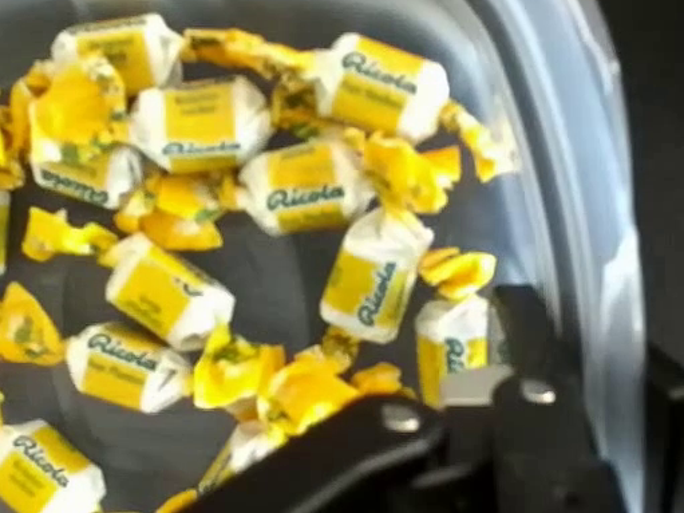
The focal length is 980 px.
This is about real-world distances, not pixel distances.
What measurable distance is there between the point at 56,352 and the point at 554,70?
0.107 m

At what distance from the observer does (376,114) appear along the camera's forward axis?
0.556ft

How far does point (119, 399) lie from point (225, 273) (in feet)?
0.101

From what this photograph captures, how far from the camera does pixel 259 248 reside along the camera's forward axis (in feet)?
0.622

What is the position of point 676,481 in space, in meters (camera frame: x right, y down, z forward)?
(0.039, 0.026, 0.113)

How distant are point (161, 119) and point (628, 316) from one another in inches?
3.39

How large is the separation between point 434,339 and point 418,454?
0.059 metres

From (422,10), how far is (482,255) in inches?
1.76

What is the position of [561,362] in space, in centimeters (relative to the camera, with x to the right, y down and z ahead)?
(3.2, 1.6, 14.3)

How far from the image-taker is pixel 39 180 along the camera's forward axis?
182 mm

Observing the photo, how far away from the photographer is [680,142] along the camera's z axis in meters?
0.195

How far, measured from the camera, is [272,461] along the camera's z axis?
11.2 centimetres

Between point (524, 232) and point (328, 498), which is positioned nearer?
point (328, 498)

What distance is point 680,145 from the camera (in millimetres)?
195

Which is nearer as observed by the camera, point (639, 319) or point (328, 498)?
point (328, 498)

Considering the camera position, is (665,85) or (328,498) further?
(665,85)

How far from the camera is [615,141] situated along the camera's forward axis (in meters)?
0.152

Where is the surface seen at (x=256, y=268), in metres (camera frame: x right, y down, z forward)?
(-0.016, 0.002, 0.191)

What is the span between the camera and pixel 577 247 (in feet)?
0.504

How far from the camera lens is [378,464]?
11.2 centimetres

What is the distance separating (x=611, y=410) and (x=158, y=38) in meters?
0.098
